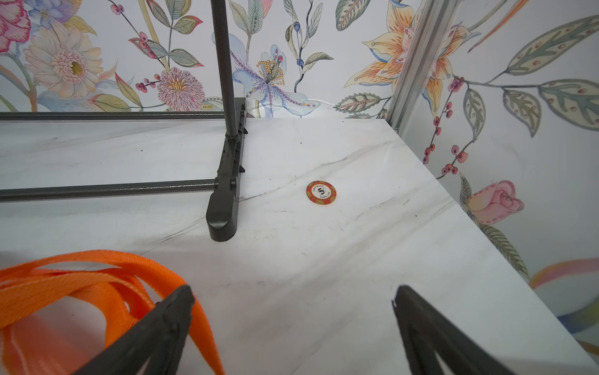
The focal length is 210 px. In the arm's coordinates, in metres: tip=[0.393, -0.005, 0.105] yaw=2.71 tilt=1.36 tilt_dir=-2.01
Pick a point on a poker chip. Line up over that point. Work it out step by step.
Poker chip: pixel (321, 192)
Spot straight below the gripper: (286, 360)
Offset right in the picture ~ 0.041 m
Offset up in the picture ~ 0.166 m
Picture right, in the arm's axes = (cos(yaw), sin(yaw)) = (cos(2.71), sin(2.71)) = (-0.908, 0.418)
Picture up, in the arm's axes = (-sin(yaw), cos(yaw)) = (-0.418, -0.908)
Move = offset right * picture right + offset up * picture up = 0.041 * (-0.908, 0.418) + 0.166 * (-0.418, -0.908) = (-0.107, -0.134) m
New position = tip + move = (0.393, -0.005) + (-0.107, -0.134) = (0.286, -0.139) m
Distance to move = sqrt((-0.107)**2 + (-0.134)**2) = 0.171 m
Lined up to begin with (within 0.02 m)? 0.171 >= 0.02, so no
